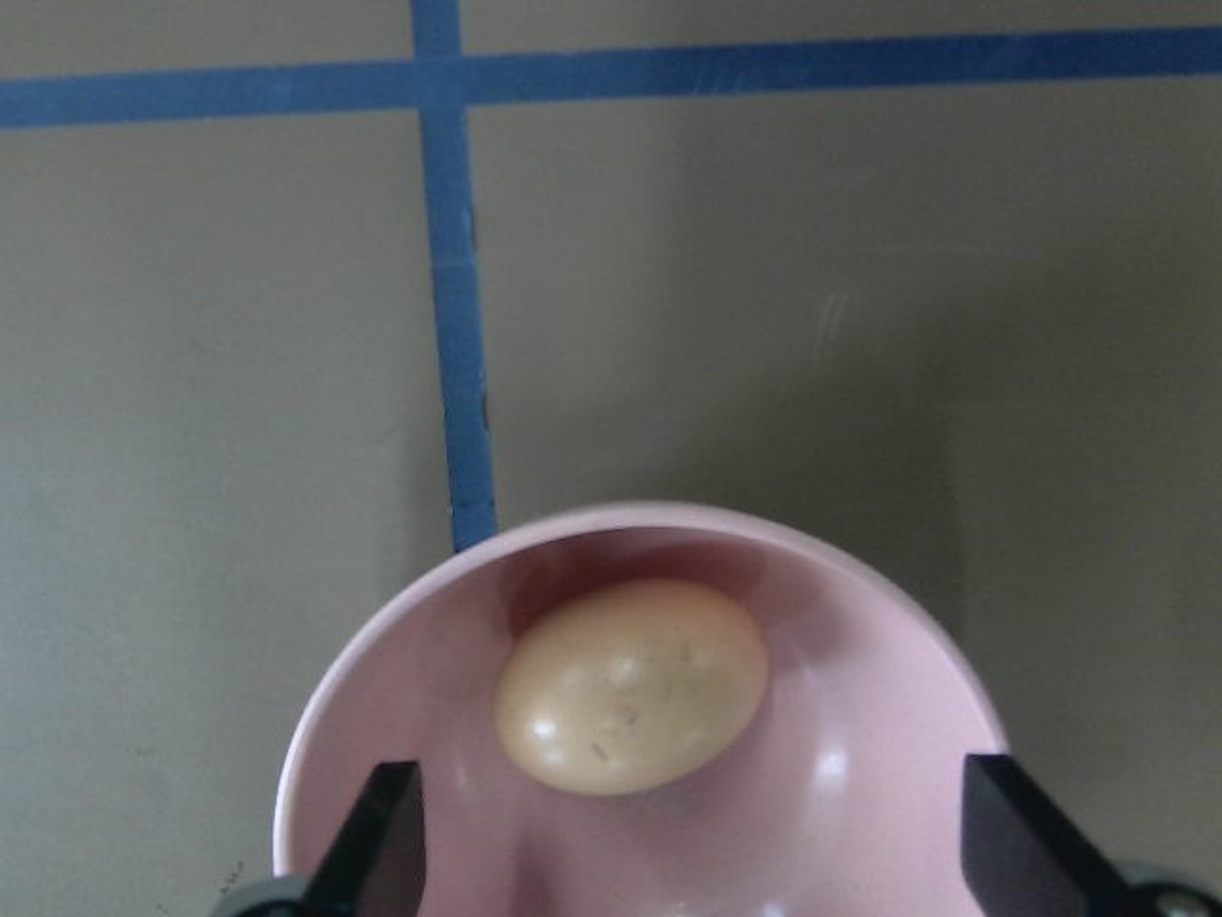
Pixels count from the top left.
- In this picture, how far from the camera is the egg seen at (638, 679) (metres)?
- around 0.180 metres
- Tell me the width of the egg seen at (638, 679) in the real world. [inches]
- around 1.7 inches
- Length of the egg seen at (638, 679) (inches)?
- around 2.4 inches
